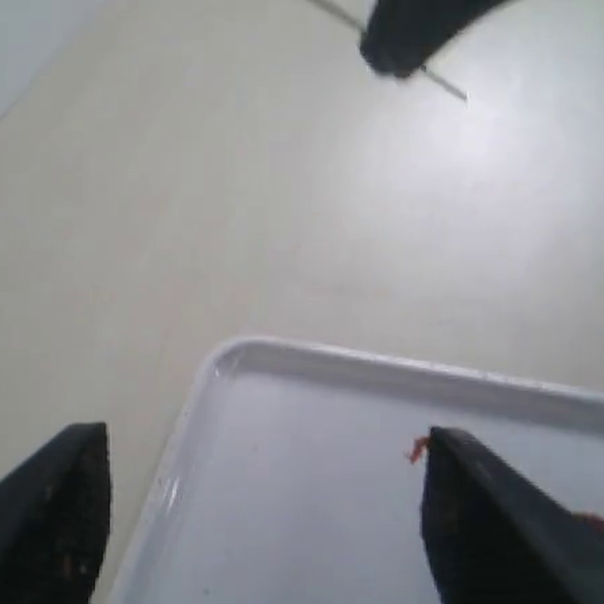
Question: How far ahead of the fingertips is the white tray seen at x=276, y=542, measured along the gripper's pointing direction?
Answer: About 13.6 cm.

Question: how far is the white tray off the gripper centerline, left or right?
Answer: Right by 0.3 cm.

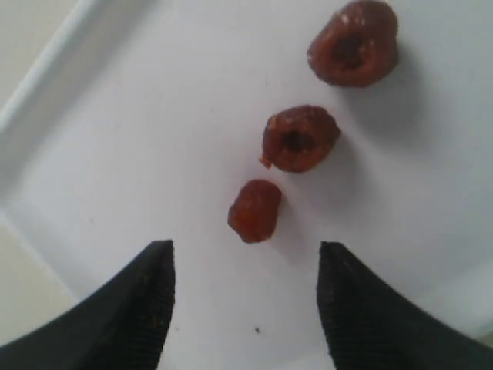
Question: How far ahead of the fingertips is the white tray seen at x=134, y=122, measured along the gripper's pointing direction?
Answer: About 6.5 cm.

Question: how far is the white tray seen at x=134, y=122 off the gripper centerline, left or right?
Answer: Left by 5.1 cm.

